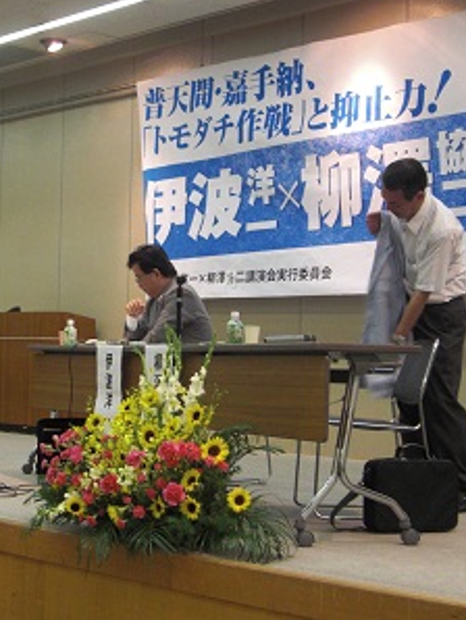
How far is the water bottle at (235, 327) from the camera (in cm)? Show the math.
Edge pixels: (235, 310), (235, 343)
Real size ≈ 13.8 cm
Apparent size = 343 - 310 = 33 px
Focal length ≈ 1210 px
Depth = focal length · real size / apparent size = 1210 · 13.8 / 33 = 506.0 cm
